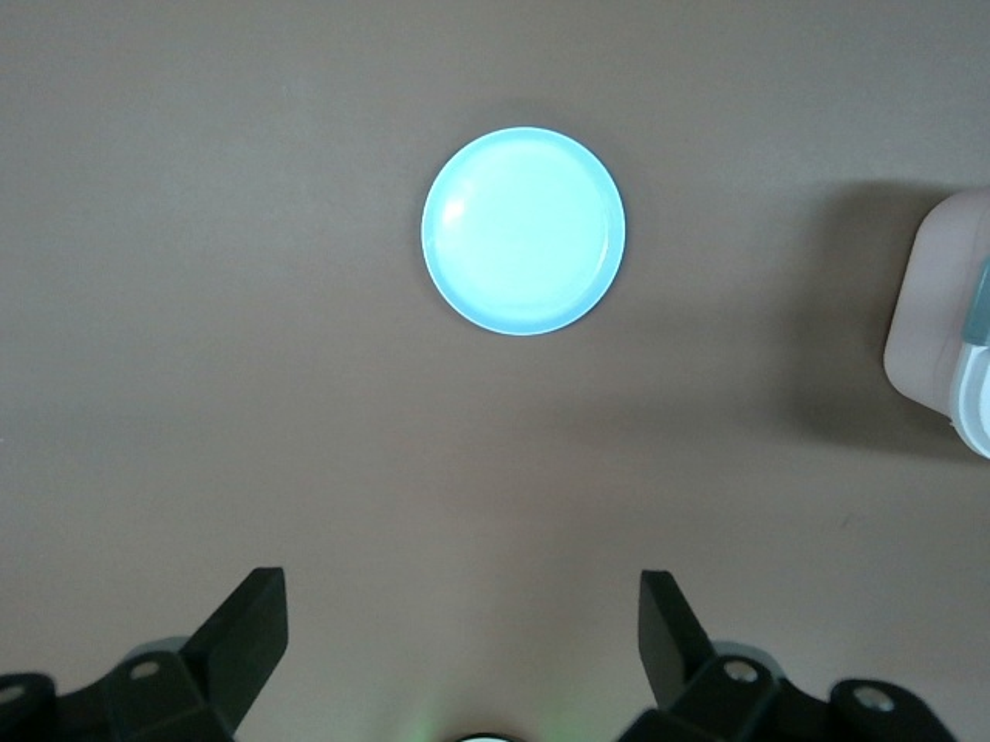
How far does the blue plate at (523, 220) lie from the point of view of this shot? I'd estimate 56 cm.
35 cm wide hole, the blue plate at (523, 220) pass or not Yes
